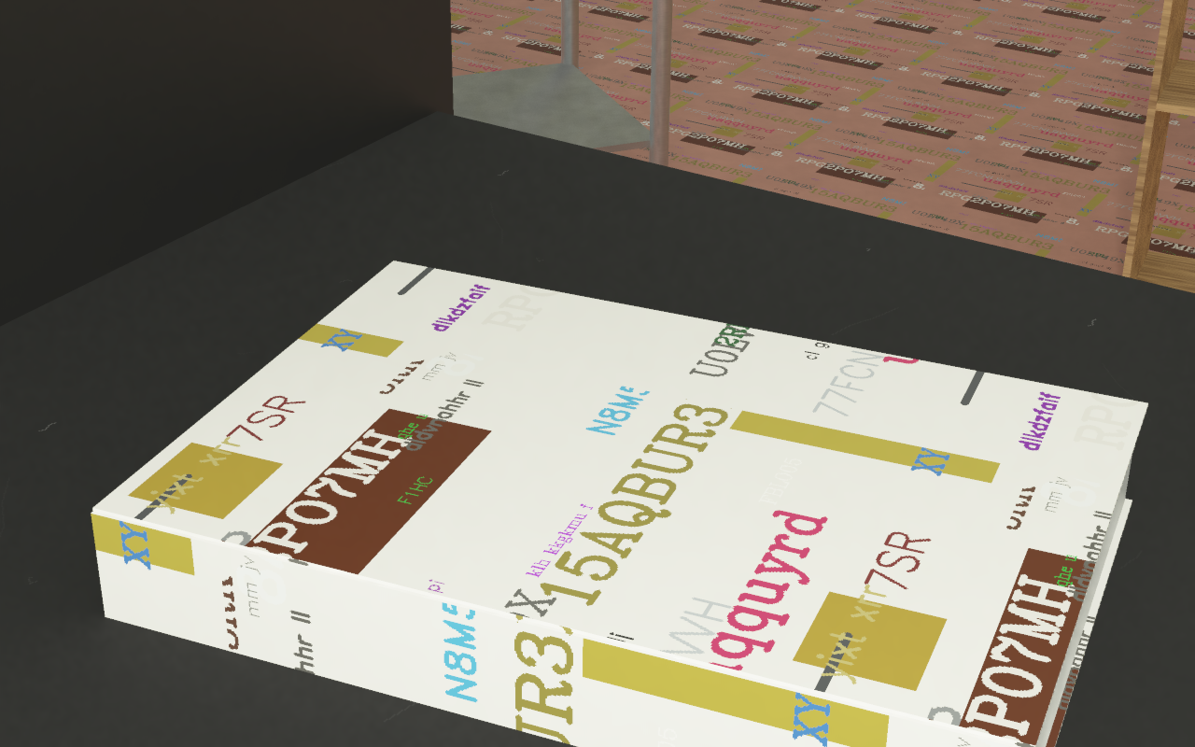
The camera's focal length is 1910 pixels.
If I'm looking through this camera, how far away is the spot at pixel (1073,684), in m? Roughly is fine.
Around 0.48 m

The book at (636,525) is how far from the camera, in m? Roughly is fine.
Around 0.49 m

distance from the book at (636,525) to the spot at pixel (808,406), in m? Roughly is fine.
Around 0.08 m

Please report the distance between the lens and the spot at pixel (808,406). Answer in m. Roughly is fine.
Around 0.54 m

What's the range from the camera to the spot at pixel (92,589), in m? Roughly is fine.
Around 0.52 m

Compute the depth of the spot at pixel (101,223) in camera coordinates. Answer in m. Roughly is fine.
Around 0.68 m

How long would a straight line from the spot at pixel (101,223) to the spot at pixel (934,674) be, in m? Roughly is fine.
Around 0.38 m

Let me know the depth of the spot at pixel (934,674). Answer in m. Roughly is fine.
Around 0.43 m

